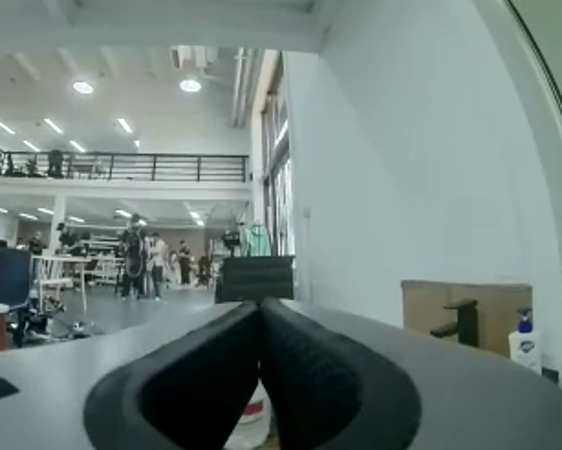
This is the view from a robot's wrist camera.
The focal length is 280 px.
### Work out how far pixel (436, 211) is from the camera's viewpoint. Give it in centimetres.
Roughly 97.7cm from the viewpoint.

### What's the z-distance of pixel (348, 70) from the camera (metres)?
Its depth is about 1.521m.

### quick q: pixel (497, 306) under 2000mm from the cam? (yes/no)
yes

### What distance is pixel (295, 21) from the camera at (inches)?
Estimated at 66.7in.

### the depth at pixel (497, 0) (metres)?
I'd say 0.618m.

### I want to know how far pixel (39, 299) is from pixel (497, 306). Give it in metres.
~3.868m

